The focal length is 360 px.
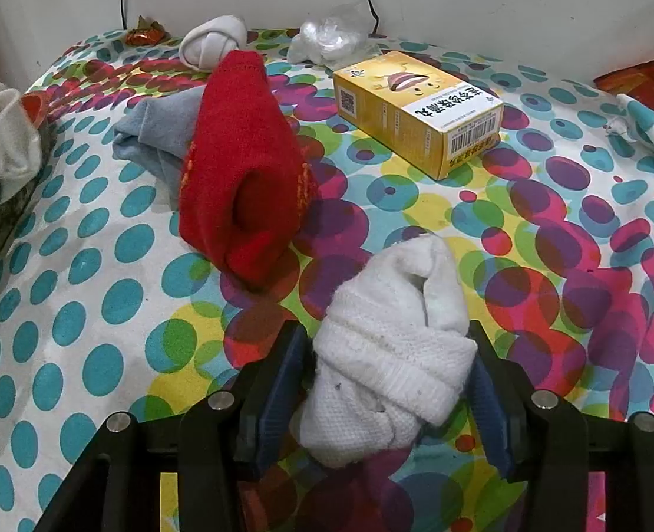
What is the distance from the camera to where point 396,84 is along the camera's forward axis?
16.9 cm

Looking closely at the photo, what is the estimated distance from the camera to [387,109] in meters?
0.165

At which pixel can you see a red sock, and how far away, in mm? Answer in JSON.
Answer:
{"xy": [246, 167], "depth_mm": 114}

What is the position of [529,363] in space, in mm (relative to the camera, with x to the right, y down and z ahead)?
(70, 36, 111)

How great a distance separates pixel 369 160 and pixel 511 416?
0.474ft

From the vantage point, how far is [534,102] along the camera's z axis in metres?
0.202

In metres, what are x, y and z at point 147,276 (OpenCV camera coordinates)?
(-0.084, 0.006, 0.154)

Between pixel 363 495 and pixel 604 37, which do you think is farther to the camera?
pixel 604 37

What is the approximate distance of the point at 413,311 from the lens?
0.097m

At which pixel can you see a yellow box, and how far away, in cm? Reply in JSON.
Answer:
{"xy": [417, 109], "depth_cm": 15.4}

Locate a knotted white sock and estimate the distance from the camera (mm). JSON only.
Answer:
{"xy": [212, 40], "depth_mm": 238}

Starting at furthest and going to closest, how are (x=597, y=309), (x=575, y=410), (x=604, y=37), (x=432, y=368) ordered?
(x=604, y=37) > (x=597, y=309) > (x=432, y=368) > (x=575, y=410)

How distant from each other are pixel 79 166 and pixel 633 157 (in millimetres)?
387

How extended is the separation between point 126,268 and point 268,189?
3.59 inches

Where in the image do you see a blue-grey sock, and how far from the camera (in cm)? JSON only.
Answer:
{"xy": [153, 132], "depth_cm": 13.7}

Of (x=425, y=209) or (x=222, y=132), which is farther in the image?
(x=425, y=209)

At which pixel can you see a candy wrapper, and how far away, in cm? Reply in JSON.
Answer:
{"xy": [146, 32], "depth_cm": 35.2}

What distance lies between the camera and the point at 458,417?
4.13 inches

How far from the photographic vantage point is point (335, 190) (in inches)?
6.70

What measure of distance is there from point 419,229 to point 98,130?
271 mm

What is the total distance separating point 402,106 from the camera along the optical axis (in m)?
0.157

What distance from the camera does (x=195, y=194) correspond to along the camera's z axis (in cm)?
12.5

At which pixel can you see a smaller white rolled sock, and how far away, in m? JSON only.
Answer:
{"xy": [399, 352], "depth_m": 0.091}
